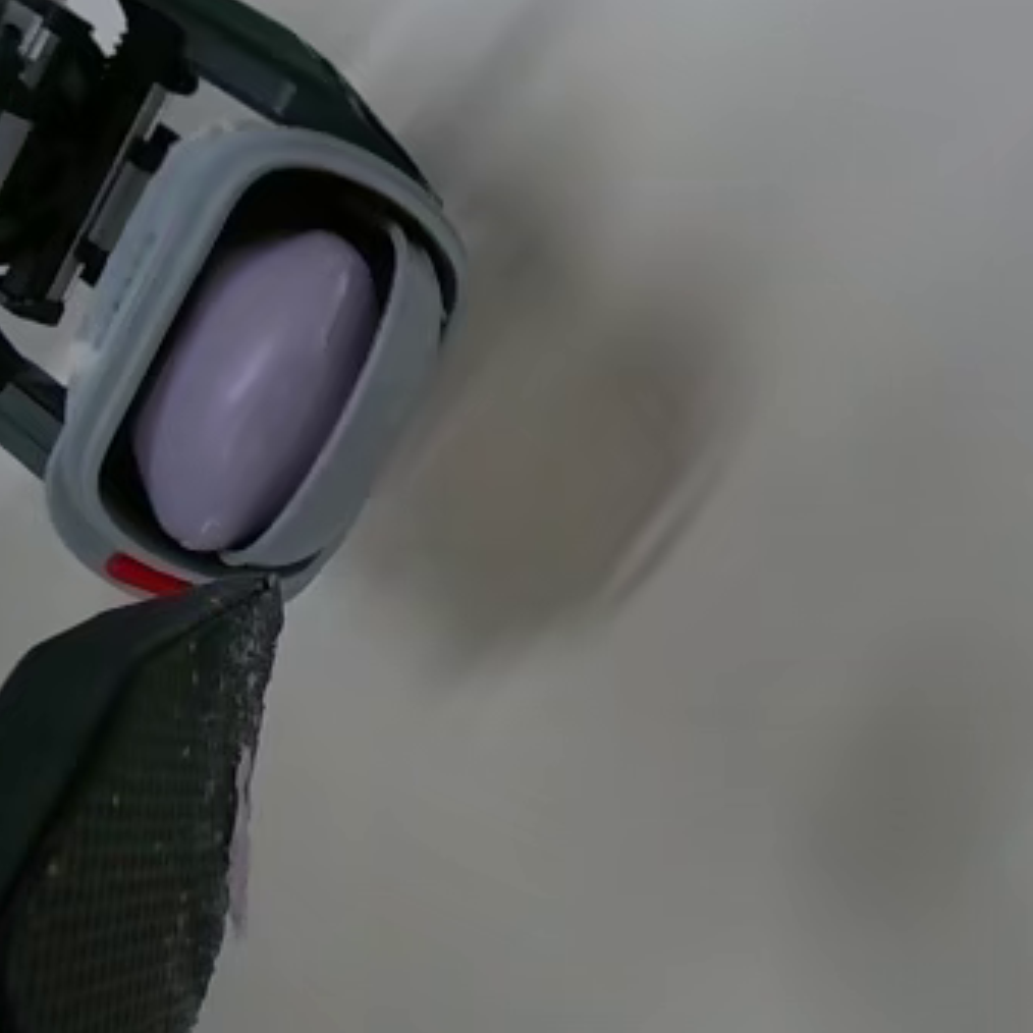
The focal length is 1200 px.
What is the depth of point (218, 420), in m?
0.17
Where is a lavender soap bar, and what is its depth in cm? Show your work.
Pixel: (255, 386)
Endpoints: (175, 537), (328, 231)
Size in the image = sqrt((328 - 175)**2 + (537 - 231)**2) = 342 px
Physical size ~ 4.9 cm
Distance = focal length * physical size / size in the image = 1200 * 4.9 / 342 = 17.2 cm
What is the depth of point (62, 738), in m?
0.07
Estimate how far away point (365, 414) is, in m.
0.17
